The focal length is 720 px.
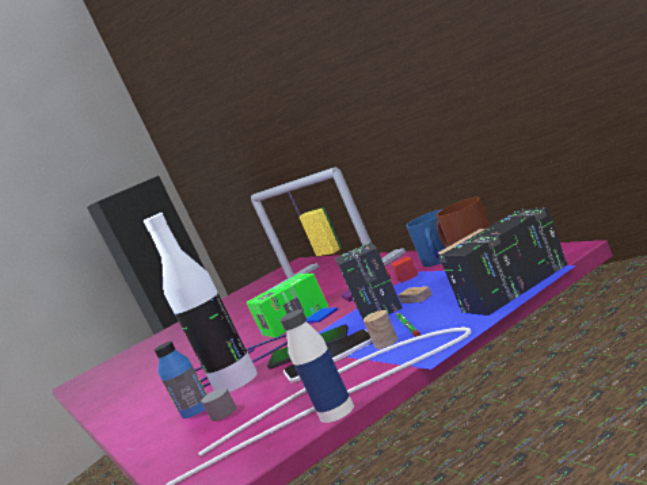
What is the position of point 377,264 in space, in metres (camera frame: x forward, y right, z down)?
(1.186, 0.089, 0.037)

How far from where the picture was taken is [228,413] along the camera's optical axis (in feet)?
3.482

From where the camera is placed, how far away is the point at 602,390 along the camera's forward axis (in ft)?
7.640

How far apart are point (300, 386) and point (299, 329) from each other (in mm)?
210

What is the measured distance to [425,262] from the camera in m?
1.388

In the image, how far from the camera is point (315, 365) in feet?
2.838

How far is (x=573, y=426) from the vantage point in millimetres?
2204

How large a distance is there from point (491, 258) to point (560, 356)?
73.97 inches

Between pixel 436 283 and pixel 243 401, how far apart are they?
15.57 inches

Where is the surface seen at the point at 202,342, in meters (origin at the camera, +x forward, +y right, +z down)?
(1.154, -0.191, 0.159)

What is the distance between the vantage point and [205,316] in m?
1.148

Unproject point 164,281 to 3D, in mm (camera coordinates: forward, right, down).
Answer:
(1156, -249, 62)

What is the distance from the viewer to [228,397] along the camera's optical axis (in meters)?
1.067

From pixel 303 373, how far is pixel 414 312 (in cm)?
33.3

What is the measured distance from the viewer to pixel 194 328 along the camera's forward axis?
3.775ft

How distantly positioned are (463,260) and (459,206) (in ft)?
1.063

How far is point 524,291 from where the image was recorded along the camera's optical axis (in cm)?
102.1
